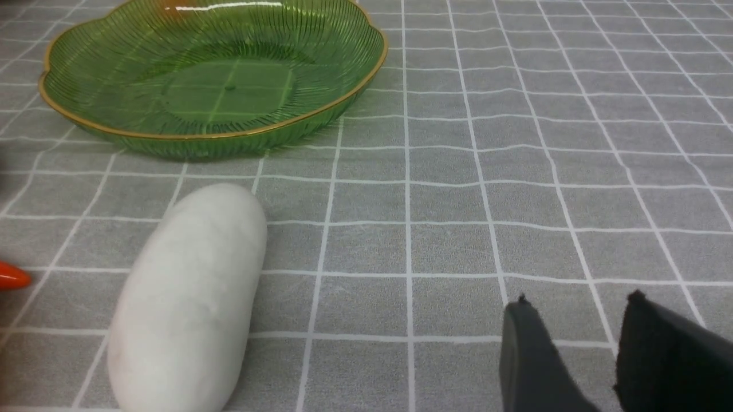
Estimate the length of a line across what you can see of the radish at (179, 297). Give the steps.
Actual size ≈ 5.2 cm
Endpoints: (124, 286), (250, 313)
Size in the image = √((250 - 124)² + (313 - 286)²) = 129 px
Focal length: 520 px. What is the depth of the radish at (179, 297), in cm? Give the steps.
Distance = focal length · actual size / size in the image = 520 · 5.2 / 129 = 21.0 cm
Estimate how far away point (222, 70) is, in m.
0.431
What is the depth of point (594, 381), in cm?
22.9
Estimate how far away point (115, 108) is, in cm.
38.0
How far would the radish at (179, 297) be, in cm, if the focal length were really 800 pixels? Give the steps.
Distance = focal length · actual size / size in the image = 800 · 5.2 / 129 = 32.2 cm
